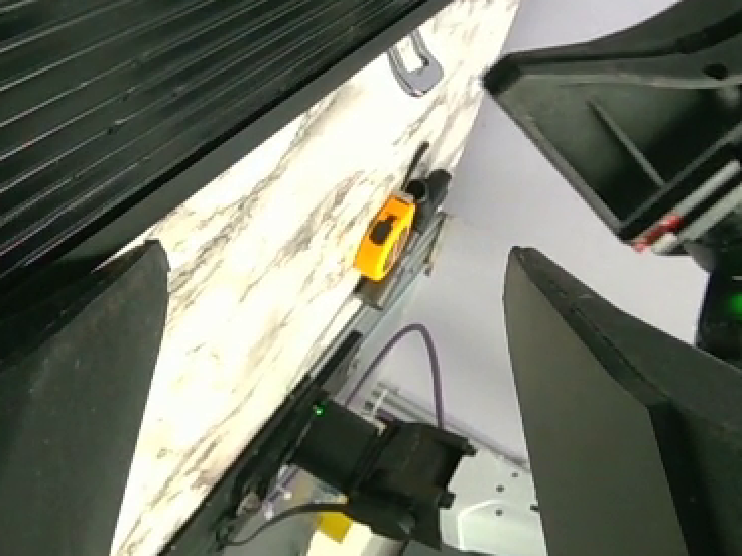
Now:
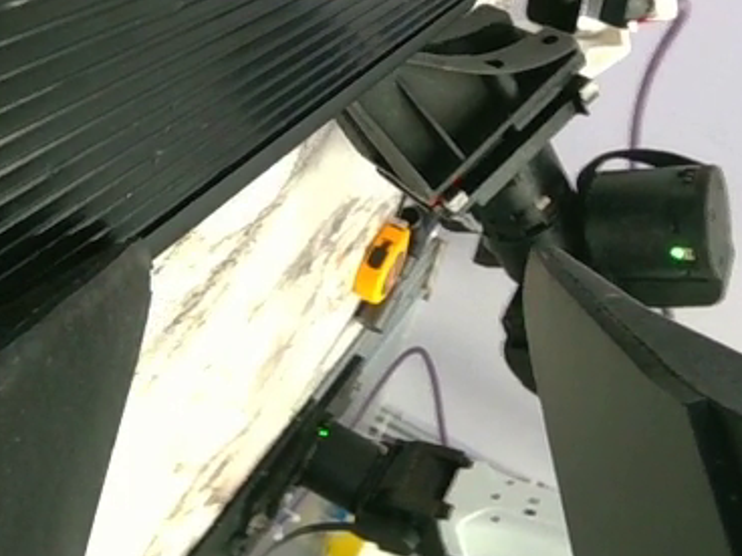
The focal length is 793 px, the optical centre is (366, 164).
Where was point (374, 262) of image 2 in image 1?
[376, 238]
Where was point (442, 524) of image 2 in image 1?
[442, 513]
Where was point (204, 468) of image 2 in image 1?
[191, 451]
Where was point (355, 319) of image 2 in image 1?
[355, 295]
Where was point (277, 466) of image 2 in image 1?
[269, 445]
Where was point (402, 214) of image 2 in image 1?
[407, 187]
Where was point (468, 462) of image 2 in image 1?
[472, 449]
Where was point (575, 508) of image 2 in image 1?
on the gripper
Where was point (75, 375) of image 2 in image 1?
on the gripper
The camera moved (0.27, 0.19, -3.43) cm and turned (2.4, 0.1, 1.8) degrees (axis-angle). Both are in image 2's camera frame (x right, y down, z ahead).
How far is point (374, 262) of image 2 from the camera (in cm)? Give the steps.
Same point in image 1: (376, 238)
Lens distortion: small
With the camera's turn undone = (376, 238) rotated by (-2.4, -0.1, -1.8) degrees = (378, 271)
Disparity in y = 271 - 262 = 9 px, too small to triangulate
Estimated depth ≈ 62.3 cm
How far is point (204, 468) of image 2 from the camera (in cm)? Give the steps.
Same point in image 1: (191, 451)
Lens distortion: small
With the camera's turn undone = (191, 451) rotated by (-2.4, -0.1, -1.8) degrees = (196, 495)
Disparity in y = 495 - 468 = 27 px
Pixels from centre = 495 - 164 = 331 px
Depth = (focal length · move down - pixels from centre · move ahead) / disparity = (793 · 0.19 - 331 · (-3.43)) / 27 = (150.67 - (-1135.33)) / 27 = 1286 / 27 = 47.6 cm
